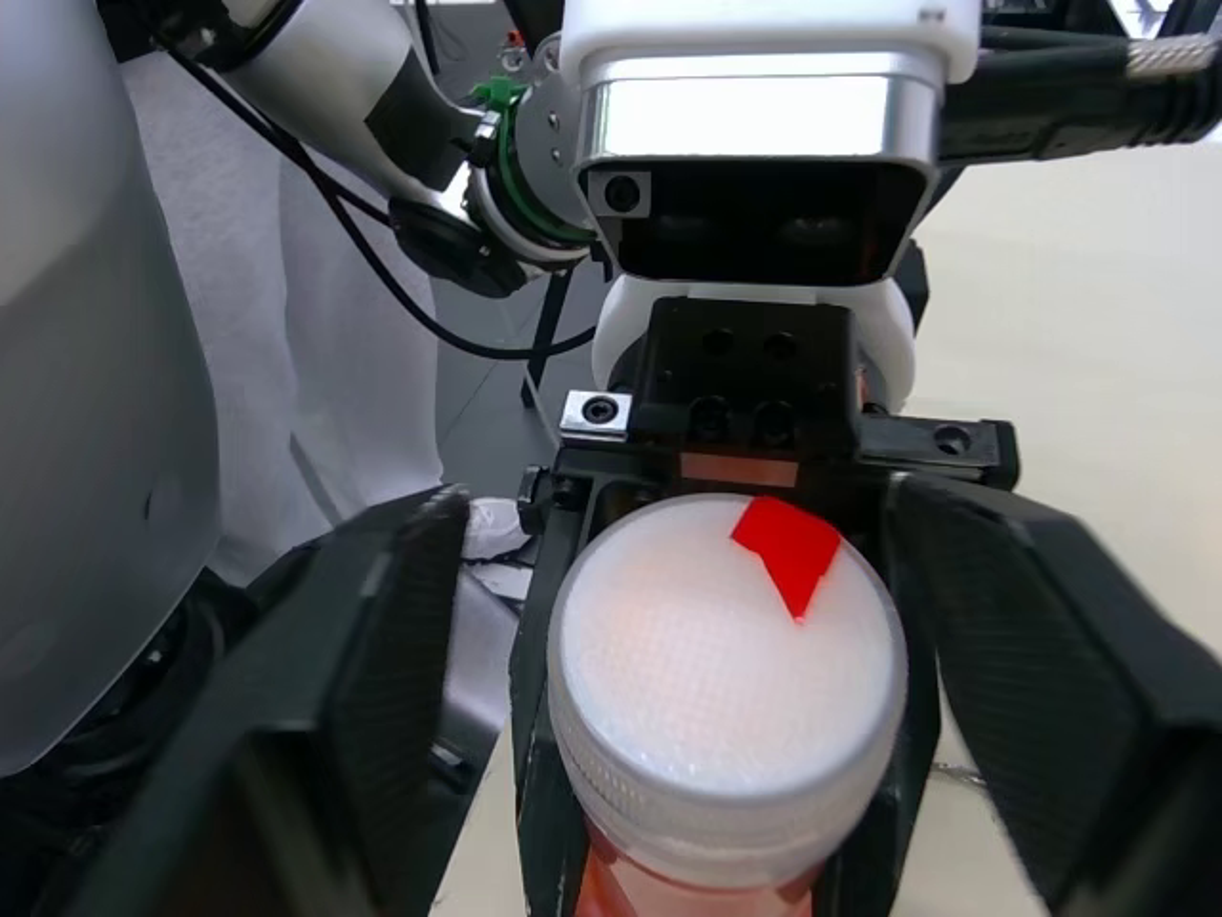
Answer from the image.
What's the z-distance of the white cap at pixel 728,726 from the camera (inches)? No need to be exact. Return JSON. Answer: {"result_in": 3}
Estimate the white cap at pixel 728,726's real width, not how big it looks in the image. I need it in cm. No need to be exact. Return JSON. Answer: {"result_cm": 4}
